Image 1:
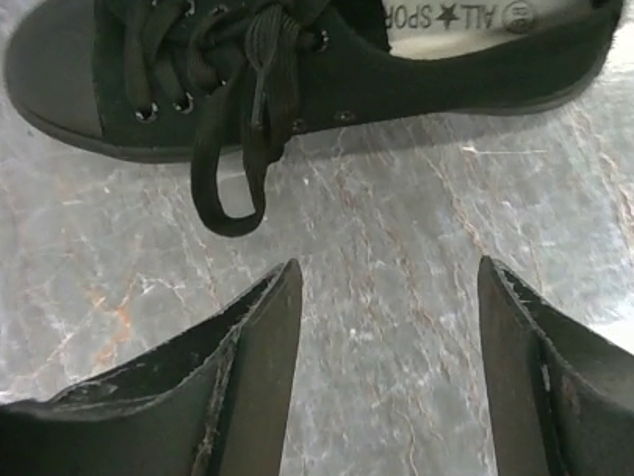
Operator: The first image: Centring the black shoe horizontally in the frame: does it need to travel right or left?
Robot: right
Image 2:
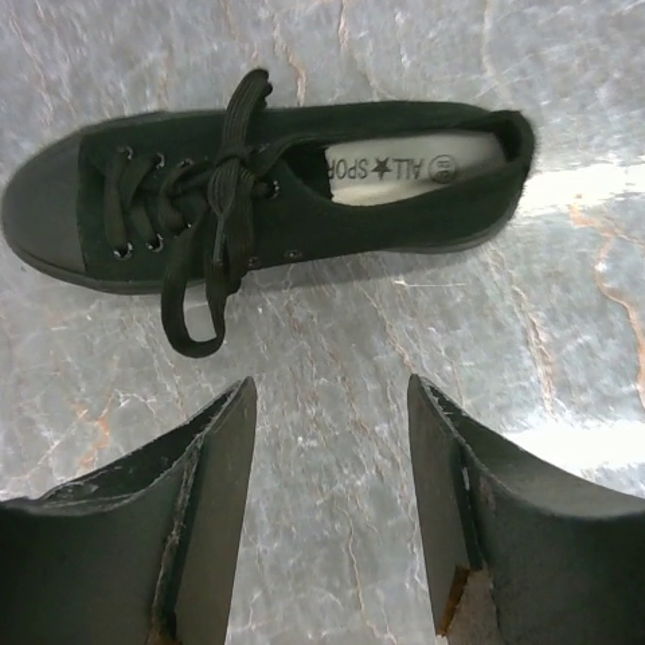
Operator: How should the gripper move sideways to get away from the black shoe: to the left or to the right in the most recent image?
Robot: right
